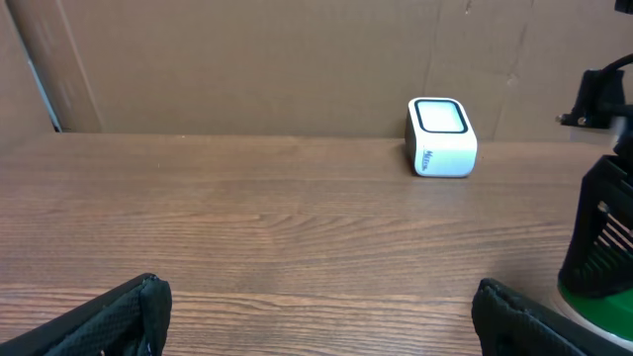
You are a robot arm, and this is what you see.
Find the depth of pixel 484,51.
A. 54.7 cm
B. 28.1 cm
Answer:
A.
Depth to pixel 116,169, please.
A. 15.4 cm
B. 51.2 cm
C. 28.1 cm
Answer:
B.
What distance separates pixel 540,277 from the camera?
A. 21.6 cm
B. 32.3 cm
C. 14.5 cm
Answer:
B.
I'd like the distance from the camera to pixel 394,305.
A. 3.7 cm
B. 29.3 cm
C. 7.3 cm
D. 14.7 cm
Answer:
B.
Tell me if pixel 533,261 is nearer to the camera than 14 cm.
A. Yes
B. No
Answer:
B.
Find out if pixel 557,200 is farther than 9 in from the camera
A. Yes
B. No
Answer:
A.
